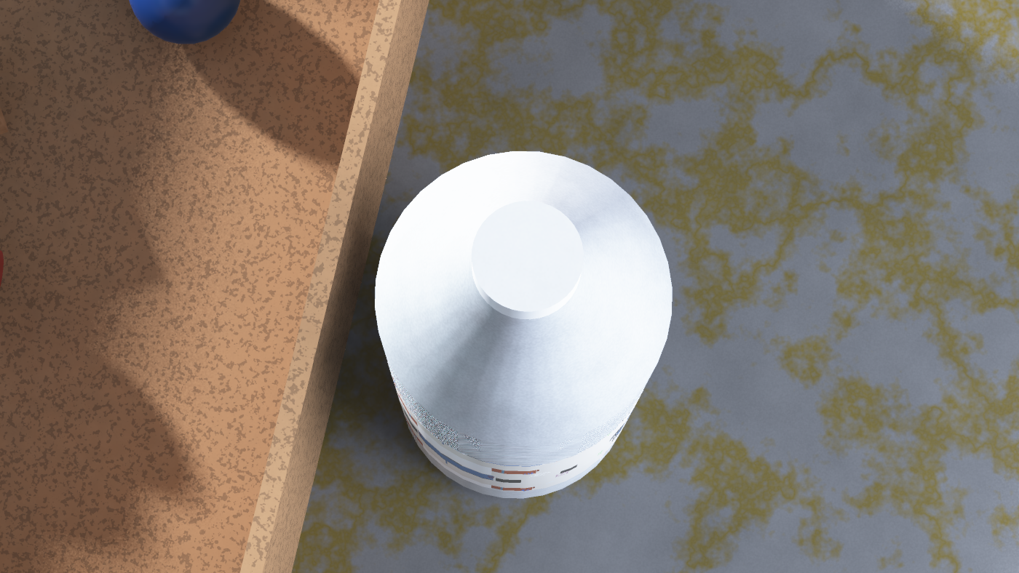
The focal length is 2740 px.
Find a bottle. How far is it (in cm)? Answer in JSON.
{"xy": [521, 319], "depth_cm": 74.4}
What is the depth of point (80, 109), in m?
1.049
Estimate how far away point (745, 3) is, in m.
1.060
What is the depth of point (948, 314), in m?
1.043
